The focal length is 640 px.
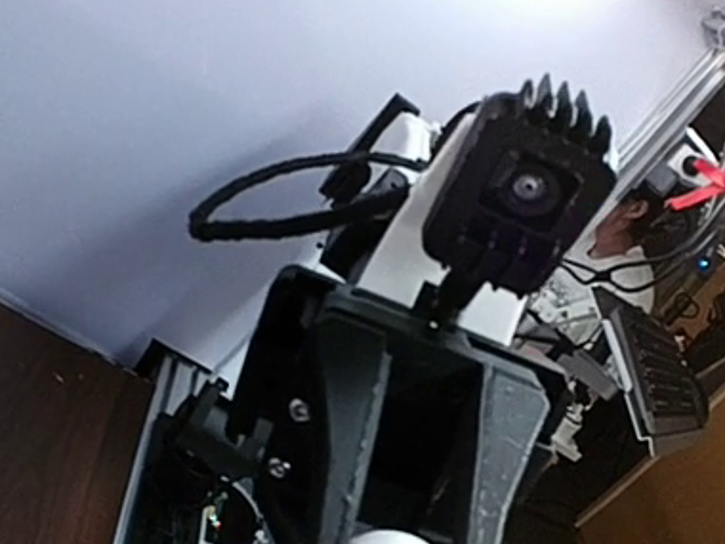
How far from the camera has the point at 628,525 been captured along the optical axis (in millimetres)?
2652

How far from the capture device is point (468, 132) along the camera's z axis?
0.150 m

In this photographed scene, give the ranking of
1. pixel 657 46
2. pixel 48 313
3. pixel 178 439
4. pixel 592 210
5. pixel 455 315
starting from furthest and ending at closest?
1. pixel 48 313
2. pixel 657 46
3. pixel 178 439
4. pixel 455 315
5. pixel 592 210

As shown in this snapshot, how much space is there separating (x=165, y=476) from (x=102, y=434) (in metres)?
0.094

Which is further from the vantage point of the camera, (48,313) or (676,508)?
(676,508)

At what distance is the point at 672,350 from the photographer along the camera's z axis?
0.793 metres

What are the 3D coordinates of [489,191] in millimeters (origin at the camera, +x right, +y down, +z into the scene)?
(30, -19, 149)

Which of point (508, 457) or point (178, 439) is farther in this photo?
point (178, 439)

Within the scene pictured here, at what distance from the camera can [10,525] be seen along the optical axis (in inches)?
17.61

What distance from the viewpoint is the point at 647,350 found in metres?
0.682

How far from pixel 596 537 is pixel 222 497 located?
2.680 meters

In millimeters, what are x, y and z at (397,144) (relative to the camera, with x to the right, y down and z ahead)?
(28, -104, 515)

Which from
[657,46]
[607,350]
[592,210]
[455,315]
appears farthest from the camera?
[607,350]

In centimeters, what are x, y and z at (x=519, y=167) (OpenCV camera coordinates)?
(3.6, -2.5, 14.4)

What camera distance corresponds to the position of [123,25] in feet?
1.970

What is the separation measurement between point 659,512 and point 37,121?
285.6 centimetres

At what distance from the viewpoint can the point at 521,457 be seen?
155 mm

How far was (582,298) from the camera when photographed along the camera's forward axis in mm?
749

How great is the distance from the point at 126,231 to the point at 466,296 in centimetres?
59.4

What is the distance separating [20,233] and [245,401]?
0.608 m

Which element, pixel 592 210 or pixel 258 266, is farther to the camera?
pixel 258 266

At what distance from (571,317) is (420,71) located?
0.348 m

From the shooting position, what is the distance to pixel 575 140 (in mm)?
137
